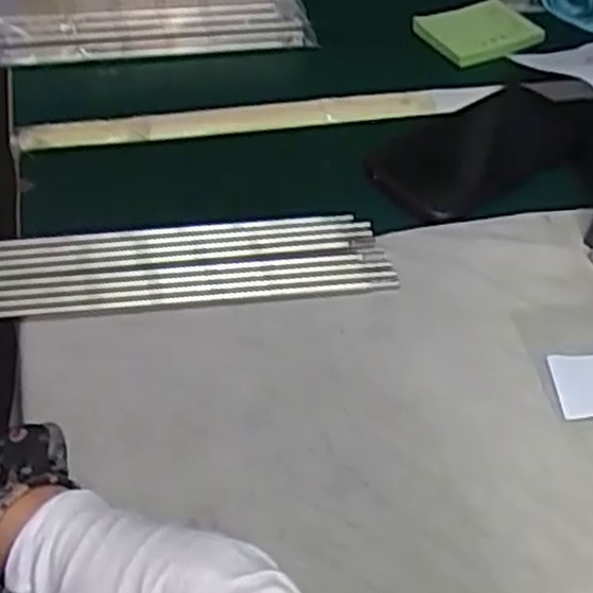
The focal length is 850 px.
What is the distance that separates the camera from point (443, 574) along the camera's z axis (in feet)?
1.323

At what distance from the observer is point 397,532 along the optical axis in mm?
416

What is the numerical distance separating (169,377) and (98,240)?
10.8cm

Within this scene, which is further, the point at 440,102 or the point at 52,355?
the point at 440,102

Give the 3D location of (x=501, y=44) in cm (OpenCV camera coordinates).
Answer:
(18.1, -22.4, 74.2)

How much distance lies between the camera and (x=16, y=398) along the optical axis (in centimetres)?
45.9

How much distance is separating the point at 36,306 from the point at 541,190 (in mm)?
350

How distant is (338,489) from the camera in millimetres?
430

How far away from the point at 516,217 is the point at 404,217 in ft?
0.250

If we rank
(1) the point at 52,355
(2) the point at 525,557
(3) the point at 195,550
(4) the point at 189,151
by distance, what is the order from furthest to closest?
(4) the point at 189,151 > (1) the point at 52,355 > (2) the point at 525,557 > (3) the point at 195,550

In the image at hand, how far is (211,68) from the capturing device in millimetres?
718

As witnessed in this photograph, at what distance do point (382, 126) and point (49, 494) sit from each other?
388 millimetres

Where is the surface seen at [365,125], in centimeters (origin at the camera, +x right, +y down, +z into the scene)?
(5.3, -13.0, 64.3)

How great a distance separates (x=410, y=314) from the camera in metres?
0.515

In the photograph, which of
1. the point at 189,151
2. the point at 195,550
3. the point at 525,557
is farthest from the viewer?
the point at 189,151

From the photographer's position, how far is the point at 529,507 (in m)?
0.428

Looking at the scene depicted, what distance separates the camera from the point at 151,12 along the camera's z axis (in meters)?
0.702

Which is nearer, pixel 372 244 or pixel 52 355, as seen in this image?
pixel 52 355

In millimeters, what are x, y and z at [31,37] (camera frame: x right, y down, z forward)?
(-213, -208, 671)

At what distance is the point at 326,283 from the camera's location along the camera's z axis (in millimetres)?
527

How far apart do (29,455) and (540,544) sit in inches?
9.59

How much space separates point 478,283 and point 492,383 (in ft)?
0.256

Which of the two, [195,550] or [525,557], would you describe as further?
[525,557]
